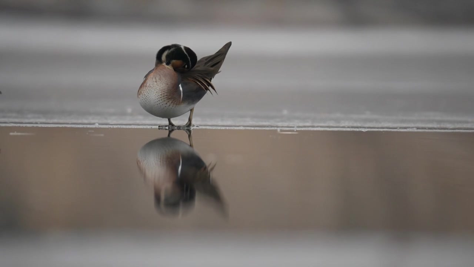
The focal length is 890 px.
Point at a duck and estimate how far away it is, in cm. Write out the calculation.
Location: (179, 81)
Edges: (146, 111), (231, 42)
Apparent size = sqrt((231 - 146)^2 + (111 - 42)^2) = 109 px
True size: about 25.0 cm
Distance = focal length * true size / apparent size = 890 * 25.0 / 109 = 204.1 cm
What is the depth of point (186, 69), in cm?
207.0
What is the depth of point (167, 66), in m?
2.04
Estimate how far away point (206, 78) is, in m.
2.09
